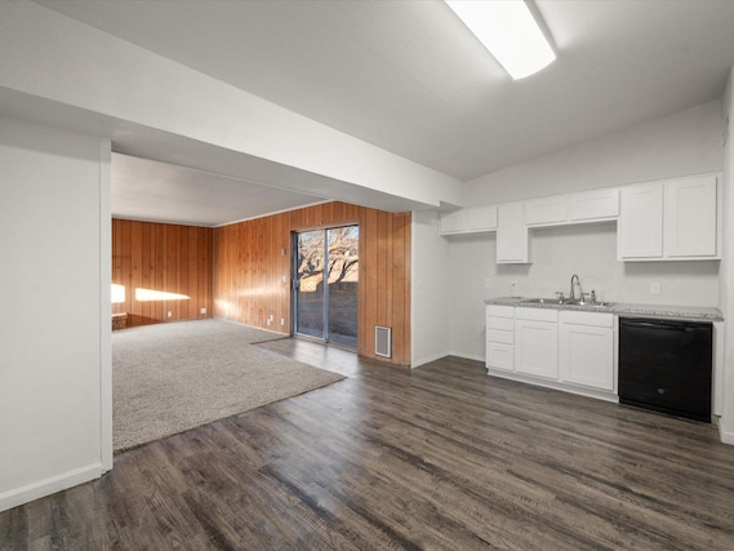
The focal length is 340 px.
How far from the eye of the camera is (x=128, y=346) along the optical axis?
18.4ft

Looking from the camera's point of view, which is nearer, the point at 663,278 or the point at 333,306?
the point at 663,278

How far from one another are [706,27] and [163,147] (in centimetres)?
372

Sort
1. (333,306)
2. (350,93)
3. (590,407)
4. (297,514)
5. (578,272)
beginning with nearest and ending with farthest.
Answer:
(297,514), (350,93), (590,407), (578,272), (333,306)

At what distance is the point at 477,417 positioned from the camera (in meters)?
3.08

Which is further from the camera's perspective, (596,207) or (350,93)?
(596,207)

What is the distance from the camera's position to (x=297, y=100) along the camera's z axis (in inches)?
100

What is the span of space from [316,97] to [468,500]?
2.90 m

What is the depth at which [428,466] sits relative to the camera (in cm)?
230

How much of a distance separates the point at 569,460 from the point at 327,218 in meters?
4.66

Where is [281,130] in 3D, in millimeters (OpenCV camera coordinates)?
(-682, -1143, 2619)

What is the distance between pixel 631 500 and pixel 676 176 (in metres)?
3.07

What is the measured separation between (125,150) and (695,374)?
4.95 metres

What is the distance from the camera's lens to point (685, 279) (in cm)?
356

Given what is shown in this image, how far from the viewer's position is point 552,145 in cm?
393

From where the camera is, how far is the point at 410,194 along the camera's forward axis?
394 centimetres

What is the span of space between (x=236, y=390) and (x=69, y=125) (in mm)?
2791

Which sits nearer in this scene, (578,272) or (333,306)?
(578,272)

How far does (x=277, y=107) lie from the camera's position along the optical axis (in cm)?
259

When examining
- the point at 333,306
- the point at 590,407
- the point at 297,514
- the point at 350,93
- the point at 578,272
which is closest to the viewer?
the point at 297,514

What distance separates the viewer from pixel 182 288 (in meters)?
8.50

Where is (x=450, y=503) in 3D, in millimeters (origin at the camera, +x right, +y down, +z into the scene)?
(472, 1305, 1941)

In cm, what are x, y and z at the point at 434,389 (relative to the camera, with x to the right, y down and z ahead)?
(74, 127, 379)
